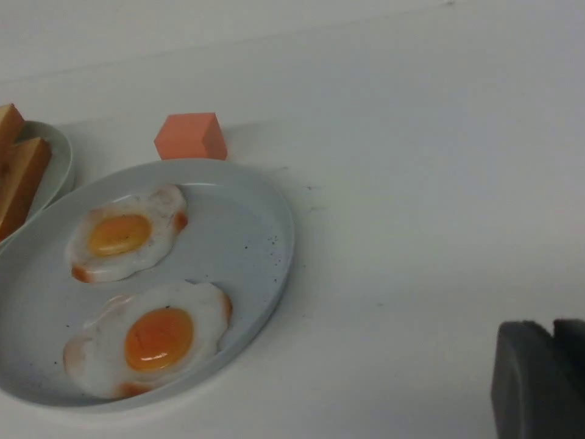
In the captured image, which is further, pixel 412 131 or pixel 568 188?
pixel 412 131

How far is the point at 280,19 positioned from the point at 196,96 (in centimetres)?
12.7

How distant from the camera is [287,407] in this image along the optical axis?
10.22 inches

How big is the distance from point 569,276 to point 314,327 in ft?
0.444

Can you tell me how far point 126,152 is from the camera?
1.482ft

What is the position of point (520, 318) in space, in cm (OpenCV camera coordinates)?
(11.3, 4.9, 26.8)

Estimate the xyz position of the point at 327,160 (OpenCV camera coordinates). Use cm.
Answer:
(2.5, -4.2, 39.4)

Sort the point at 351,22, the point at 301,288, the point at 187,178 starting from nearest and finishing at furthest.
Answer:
the point at 301,288 → the point at 187,178 → the point at 351,22

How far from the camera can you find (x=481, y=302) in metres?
0.280

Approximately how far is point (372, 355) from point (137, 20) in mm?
429

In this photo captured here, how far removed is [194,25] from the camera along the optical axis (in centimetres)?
55.6

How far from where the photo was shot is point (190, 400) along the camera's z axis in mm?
273

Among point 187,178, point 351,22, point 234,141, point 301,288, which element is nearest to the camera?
point 301,288

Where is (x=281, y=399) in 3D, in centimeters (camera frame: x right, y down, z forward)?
(-0.5, 8.6, 26.4)

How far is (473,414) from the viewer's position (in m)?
0.239

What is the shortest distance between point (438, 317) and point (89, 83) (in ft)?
1.410

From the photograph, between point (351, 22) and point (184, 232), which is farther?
point (351, 22)

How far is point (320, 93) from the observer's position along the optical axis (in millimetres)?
461

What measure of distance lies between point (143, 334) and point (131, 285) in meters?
0.048

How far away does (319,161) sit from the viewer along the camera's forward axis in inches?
15.52

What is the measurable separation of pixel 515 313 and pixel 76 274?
0.254m

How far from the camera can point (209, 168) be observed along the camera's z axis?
1.260 ft

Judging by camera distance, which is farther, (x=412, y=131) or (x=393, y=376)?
(x=412, y=131)
